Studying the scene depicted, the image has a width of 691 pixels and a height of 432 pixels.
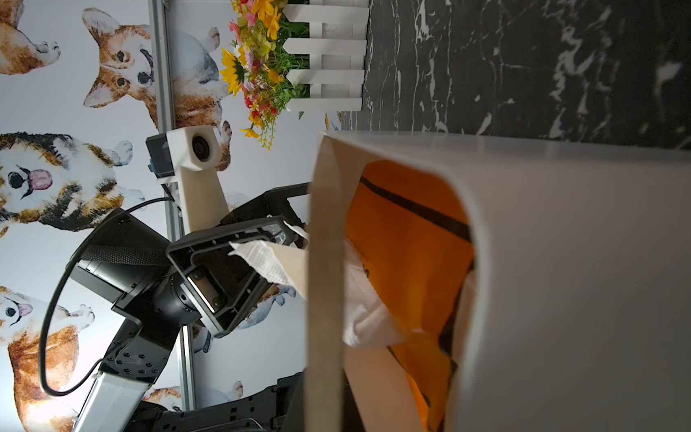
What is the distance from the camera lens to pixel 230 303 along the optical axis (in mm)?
190

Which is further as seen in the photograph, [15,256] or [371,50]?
[15,256]

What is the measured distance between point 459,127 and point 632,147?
0.104 metres

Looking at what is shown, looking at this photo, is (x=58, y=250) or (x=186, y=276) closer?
(x=186, y=276)

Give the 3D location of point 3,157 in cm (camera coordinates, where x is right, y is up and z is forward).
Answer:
(-80.5, 13.0, 58.0)

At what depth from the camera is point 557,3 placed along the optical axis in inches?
5.01

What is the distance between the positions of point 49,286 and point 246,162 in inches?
22.01

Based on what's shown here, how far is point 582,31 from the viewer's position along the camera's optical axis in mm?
117

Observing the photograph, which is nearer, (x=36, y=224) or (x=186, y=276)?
(x=186, y=276)

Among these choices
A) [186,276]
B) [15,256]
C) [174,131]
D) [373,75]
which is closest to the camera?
[186,276]

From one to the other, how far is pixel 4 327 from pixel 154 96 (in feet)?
2.107

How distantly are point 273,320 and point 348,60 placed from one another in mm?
599

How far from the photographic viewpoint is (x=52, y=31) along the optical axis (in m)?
0.592

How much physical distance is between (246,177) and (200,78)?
24.6 cm

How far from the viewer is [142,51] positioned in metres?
0.625

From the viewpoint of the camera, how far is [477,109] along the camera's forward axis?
0.178m

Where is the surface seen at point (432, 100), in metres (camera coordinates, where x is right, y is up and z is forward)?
(0.070, 0.088, 0.231)

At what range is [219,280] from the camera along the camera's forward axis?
7.49 inches

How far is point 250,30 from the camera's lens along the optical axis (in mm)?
388

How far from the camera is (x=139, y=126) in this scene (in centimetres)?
62.9

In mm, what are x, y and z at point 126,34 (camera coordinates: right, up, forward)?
(-520, 402, 619)

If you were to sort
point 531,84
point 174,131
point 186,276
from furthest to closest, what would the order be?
point 174,131
point 186,276
point 531,84

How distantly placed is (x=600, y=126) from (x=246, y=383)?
2.742 ft
